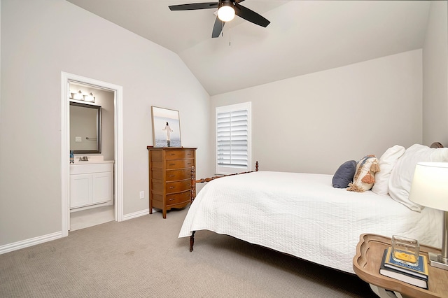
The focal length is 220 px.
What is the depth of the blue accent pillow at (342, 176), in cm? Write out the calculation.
Edges: (348, 160), (340, 188)
Actual span ≈ 26.3 cm
Span in pixels = √((348 − 340)² + (188 − 160)²) = 29 px
Depth = focal length × actual span ÷ span in pixels = 220 × 26.3 ÷ 29 = 199.5 cm
